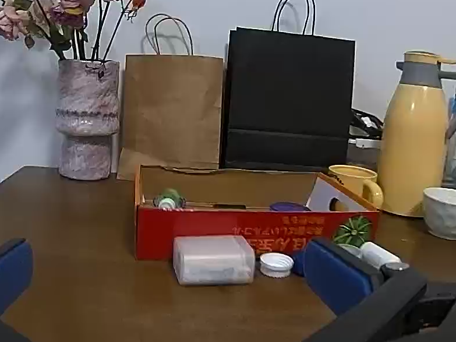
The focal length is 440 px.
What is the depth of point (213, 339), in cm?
36.1
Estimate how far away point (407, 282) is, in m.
0.085
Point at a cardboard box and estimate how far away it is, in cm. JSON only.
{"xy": [212, 193], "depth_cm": 74.4}
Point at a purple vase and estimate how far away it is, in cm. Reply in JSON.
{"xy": [89, 99], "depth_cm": 82.2}
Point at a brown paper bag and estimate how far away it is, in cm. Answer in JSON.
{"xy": [170, 125], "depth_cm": 88.0}
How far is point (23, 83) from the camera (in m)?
0.946
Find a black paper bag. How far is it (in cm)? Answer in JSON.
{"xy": [286, 85], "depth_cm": 82.7}
